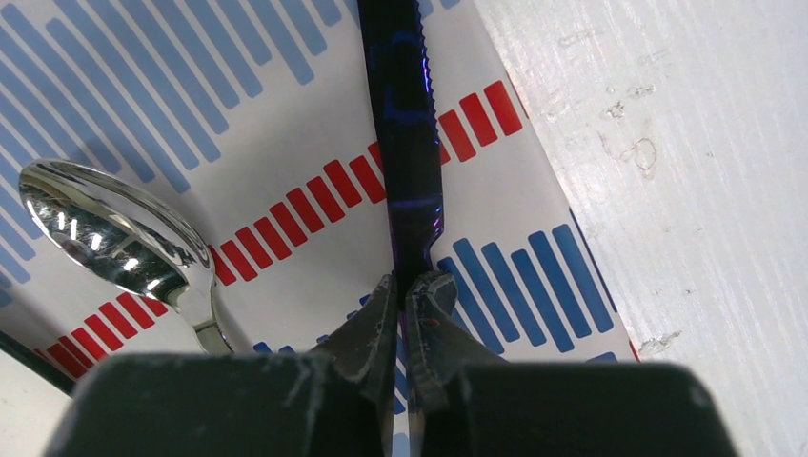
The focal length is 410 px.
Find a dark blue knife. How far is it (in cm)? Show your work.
Pixel: (404, 124)
Opposite edges: (381, 155), (439, 147)
Span in the image = sqrt((439 - 381)^2 + (155 - 147)^2) = 59 px
Actual span: about 1.9 cm
Depth = focal length * actual span / span in the image = 410 * 1.9 / 59 = 13.2 cm
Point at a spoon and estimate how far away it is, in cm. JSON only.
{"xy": [104, 233], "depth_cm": 12.2}
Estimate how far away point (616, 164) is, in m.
0.136
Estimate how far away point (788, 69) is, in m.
0.125
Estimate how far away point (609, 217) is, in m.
0.143
